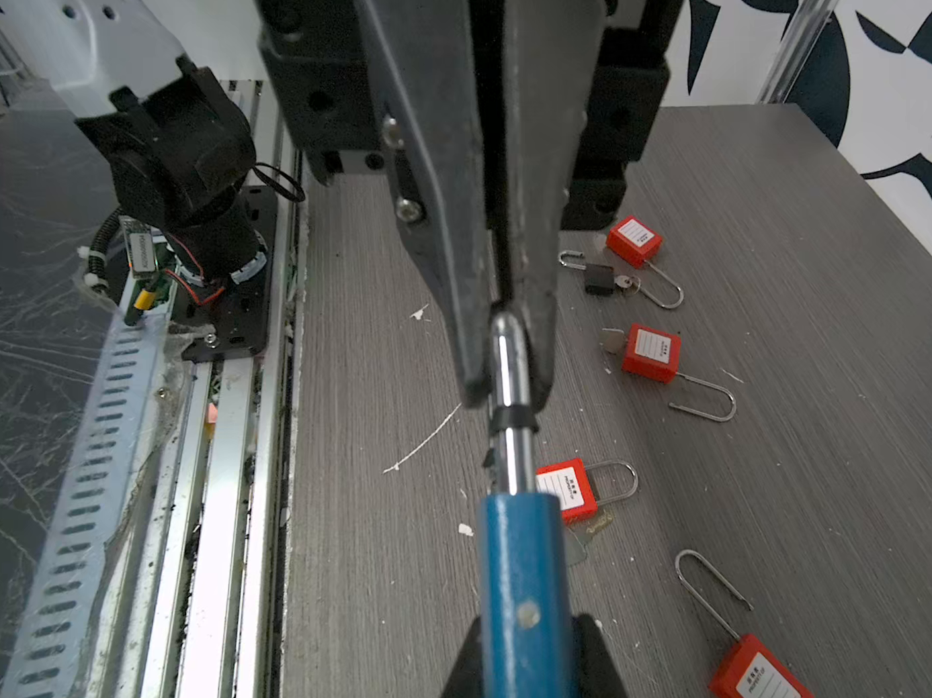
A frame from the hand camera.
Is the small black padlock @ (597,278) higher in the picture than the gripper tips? Yes.
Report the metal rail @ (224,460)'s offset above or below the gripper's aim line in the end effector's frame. You'd move 0.109 m down.
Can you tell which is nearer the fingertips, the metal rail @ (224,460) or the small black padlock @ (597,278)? That's the metal rail.
